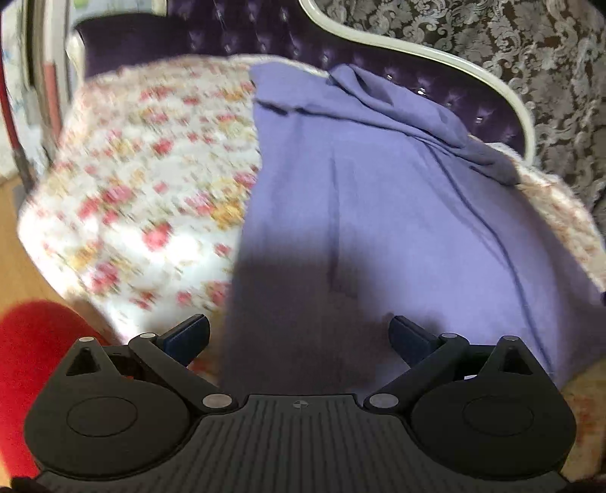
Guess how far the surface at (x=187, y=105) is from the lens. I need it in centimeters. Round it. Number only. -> 30
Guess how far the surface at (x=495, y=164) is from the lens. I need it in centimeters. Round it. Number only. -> 38
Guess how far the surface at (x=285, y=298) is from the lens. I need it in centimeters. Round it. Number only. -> 15
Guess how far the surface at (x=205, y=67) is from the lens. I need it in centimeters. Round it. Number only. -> 41
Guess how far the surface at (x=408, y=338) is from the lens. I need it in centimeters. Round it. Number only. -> 11
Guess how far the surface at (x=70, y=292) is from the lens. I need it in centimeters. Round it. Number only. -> 13
